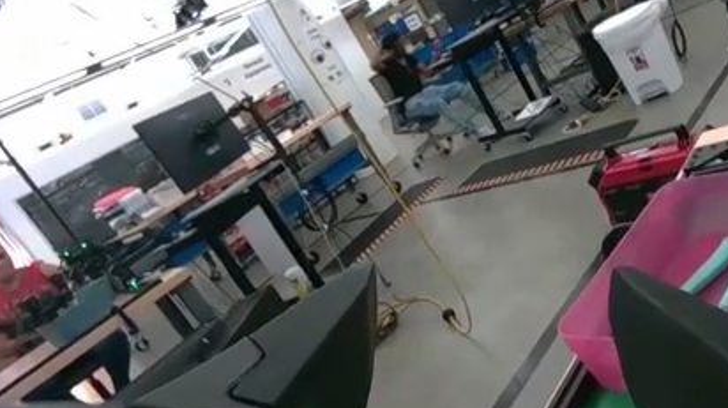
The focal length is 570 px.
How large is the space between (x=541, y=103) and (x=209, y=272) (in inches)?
113.64

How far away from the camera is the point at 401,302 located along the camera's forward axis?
3.154m

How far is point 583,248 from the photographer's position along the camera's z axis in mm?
2528

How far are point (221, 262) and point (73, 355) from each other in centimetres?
97.8

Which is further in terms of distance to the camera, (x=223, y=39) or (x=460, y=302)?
(x=223, y=39)

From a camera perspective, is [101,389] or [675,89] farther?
[675,89]

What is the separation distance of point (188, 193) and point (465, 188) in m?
2.069

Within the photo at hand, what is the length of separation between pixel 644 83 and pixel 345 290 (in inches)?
158.05

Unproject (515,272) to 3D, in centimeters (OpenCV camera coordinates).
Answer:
(73.6, 33.4, 271.6)

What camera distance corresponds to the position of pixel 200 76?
5.368 meters

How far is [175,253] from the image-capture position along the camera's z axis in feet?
10.903

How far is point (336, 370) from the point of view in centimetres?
8.0

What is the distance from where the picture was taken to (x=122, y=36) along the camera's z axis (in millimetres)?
5142

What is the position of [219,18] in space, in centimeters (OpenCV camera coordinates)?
(-129.6, -170.6, 542.7)

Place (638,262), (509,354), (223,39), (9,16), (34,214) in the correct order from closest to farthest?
(638,262) → (509,354) → (34,214) → (9,16) → (223,39)

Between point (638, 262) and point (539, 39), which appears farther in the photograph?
point (539, 39)

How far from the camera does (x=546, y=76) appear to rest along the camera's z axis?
4.925 meters

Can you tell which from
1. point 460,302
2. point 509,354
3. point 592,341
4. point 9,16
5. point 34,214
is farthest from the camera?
point 9,16

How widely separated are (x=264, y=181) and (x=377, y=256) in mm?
999

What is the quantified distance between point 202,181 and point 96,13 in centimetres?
273.3

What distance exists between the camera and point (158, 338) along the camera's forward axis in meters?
3.227

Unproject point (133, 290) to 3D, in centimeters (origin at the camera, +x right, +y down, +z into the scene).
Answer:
(-104.9, 39.8, 282.2)

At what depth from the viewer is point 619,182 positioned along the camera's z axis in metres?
2.052
